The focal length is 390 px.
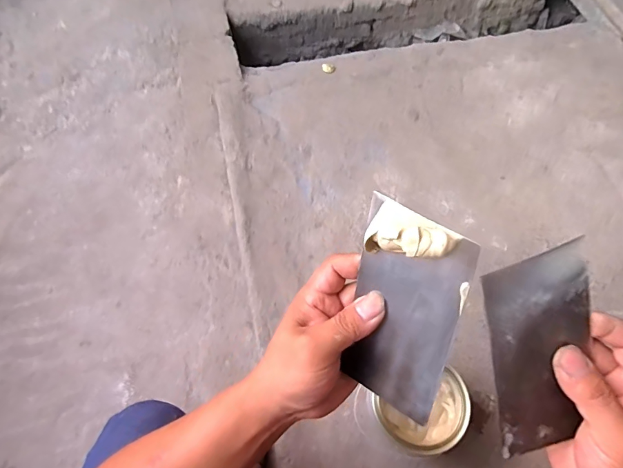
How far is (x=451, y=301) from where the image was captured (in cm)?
23.0

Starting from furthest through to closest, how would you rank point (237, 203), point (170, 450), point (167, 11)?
point (167, 11) > point (237, 203) > point (170, 450)

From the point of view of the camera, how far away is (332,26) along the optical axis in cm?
144.8

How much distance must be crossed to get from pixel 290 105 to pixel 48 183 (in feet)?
2.579

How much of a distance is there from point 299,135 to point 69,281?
0.742 metres

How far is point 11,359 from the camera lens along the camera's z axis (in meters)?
0.977

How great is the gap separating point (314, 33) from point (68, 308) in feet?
4.016

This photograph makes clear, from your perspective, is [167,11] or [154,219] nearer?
[154,219]

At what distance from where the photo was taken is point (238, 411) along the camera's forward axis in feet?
0.933

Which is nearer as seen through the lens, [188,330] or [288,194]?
[188,330]

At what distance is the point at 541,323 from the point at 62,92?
5.338ft

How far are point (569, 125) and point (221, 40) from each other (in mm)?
1065

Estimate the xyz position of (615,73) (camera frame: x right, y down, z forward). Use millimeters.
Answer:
(860, -453, 1140)

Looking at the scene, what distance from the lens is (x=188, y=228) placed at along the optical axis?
1.009 metres

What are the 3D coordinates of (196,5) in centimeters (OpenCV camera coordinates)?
(-39.8, -79.4, 136.6)

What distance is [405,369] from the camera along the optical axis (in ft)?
0.853

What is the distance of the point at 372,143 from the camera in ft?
3.570

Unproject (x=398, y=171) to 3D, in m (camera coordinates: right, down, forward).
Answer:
(0.228, -0.164, 1.038)

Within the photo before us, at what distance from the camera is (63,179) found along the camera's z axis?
3.876 ft

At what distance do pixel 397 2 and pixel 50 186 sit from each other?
130.6 cm

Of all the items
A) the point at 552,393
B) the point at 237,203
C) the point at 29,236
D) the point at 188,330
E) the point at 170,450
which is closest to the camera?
the point at 552,393

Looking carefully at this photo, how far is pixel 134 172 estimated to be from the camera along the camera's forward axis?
1105 mm

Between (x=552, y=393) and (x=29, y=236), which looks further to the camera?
(x=29, y=236)
